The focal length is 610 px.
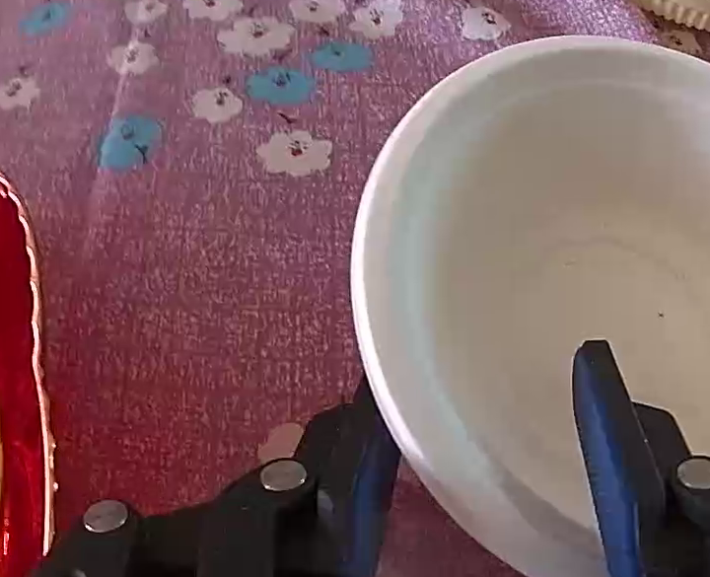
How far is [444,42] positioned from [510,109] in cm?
8.7

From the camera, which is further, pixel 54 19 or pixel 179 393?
pixel 54 19

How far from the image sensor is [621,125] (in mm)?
136

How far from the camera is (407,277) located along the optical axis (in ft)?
0.360

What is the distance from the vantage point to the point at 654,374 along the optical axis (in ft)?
0.452

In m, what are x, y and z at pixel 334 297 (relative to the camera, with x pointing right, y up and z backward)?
(-0.005, -0.002, -0.156)

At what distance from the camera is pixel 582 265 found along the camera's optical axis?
14.3cm

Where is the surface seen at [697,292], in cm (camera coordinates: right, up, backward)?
(9.0, -0.3, -14.3)

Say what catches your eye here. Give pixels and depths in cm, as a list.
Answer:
- table (220, 148): 17.9 cm

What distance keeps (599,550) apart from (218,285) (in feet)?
0.363

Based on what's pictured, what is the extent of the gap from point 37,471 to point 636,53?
6.26 inches

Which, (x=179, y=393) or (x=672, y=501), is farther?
(x=179, y=393)

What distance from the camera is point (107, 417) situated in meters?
0.139

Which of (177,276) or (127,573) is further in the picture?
(177,276)

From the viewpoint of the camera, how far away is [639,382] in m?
0.137

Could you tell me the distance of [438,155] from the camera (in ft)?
0.391

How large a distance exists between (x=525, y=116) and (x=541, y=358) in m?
0.056

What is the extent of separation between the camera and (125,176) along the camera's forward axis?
17.3 centimetres
